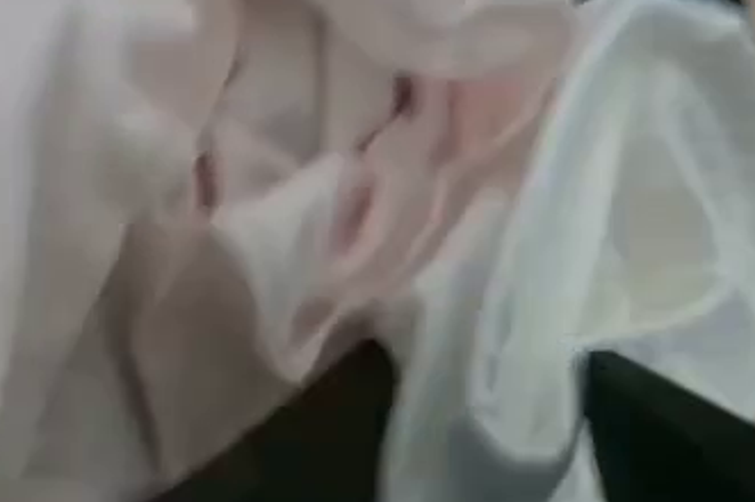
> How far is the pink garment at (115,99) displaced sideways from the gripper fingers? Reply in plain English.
I need to move sideways to line up with the pink garment at (115,99), and the move is 4.9 cm to the left.
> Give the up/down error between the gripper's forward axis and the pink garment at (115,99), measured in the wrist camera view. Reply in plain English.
In the gripper's frame, the pink garment at (115,99) sits relative to its pointing line, up or down, at 4.3 cm up.
